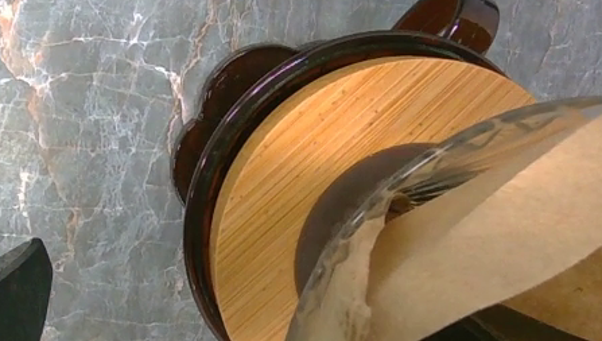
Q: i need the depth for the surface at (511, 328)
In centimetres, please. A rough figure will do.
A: 9 centimetres
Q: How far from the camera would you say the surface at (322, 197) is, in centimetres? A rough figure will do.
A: 14 centimetres
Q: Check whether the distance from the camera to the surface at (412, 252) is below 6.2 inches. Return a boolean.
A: true
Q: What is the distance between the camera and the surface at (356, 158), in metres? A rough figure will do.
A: 0.15 metres
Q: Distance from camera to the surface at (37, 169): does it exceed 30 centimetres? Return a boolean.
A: false
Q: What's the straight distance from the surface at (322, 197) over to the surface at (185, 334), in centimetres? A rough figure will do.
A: 13 centimetres
